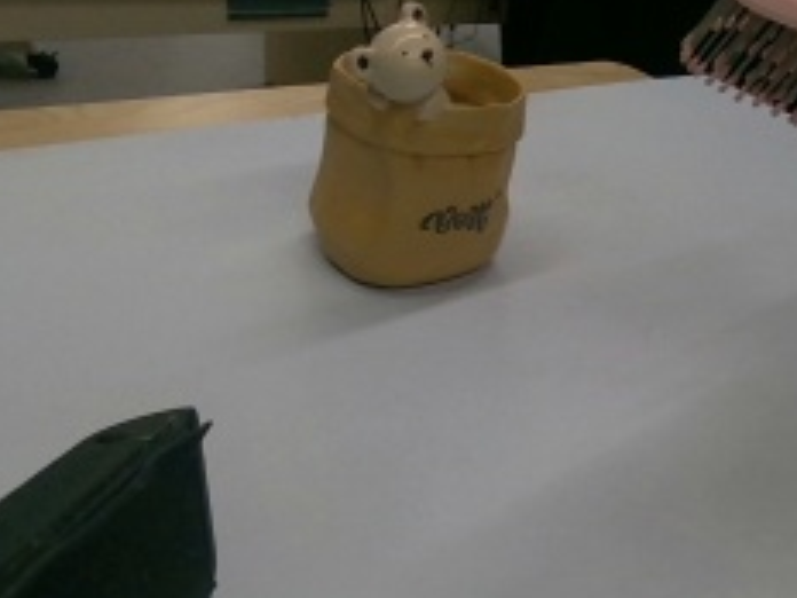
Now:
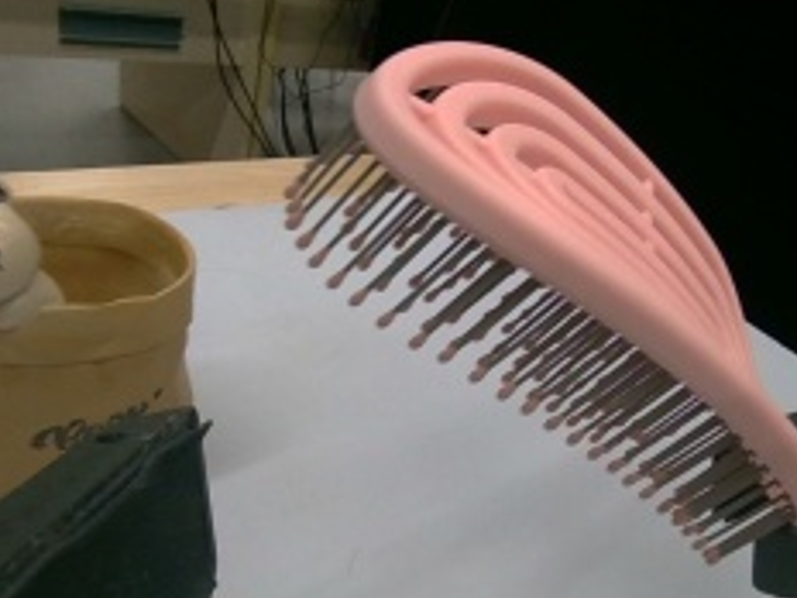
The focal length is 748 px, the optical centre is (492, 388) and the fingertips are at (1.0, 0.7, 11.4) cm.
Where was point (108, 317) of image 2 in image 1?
[482, 118]
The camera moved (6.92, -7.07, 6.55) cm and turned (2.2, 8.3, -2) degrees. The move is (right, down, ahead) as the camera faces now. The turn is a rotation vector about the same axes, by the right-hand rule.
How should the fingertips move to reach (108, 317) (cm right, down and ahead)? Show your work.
In image 1: (482, 118)
Lens distortion: small
Corrected for the turn = (482, 118) rotated by (-2.2, -8.3, 2) degrees = (382, 145)
Shift in x = 382 - 108 = 274 px
Pixels from centre = 382 - 492 = -110 px
Depth = (focal length * move right - pixels from centre * move ahead) / shift = (748 * 6.92 - (-110) * 6.55) / 274 = (5176.16 - (-720.5)) / 274 = 5896.66 / 274 = 21.5 cm
Right of the camera = (x - centre x) * depth / focal length = (108 - 492) * 21.5 / 748 = -11.0 cm
Down from the camera = (y - centre y) * depth / focal length = (317 - 388) * 21.5 / 748 = -2.0 cm
From the fingertips = (right, down, depth) - fingertips = (-11.0, -2.0, 21.5) - (1.0, 0.7, 11.4) = (-12.0, -2.7, 10.1) cm
Between the fingers? no
